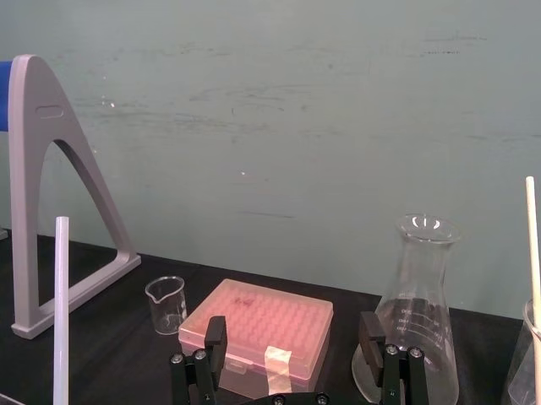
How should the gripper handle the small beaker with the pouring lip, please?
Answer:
Please grip it gently around its sides and keep it upright, as it is clear and looks breakable.
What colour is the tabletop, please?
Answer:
It is black.
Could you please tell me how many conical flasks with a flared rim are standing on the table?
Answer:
There is one conical flask on the table.
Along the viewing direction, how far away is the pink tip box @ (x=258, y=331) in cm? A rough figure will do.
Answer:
28 cm
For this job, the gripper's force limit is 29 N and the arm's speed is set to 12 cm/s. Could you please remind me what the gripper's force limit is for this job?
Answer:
The gripper's force limit for this job is 29 N.
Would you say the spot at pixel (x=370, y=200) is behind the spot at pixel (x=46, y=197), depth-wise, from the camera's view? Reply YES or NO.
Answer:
NO
